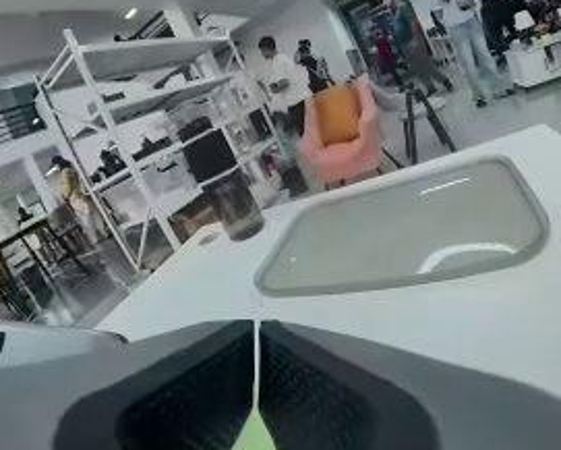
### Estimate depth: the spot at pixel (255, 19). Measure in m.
about 4.68 metres

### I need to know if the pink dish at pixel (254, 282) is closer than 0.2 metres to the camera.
This photo doesn't show any pink dish.

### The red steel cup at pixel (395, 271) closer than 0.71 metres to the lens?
The camera can't see the red steel cup from here.

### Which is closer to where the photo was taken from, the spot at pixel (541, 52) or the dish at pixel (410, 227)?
the dish at pixel (410, 227)

